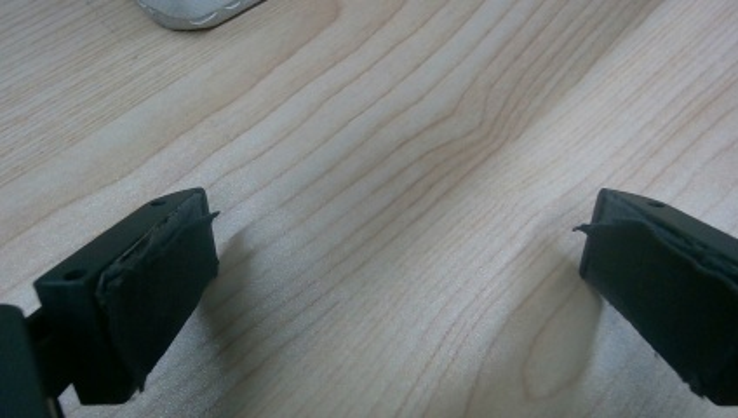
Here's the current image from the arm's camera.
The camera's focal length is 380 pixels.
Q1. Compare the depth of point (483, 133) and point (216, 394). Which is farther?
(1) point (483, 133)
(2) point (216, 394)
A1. (1)

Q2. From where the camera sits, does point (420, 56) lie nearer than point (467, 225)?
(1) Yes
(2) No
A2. (2)

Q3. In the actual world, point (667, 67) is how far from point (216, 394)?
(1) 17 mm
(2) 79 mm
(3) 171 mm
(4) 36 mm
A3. (3)

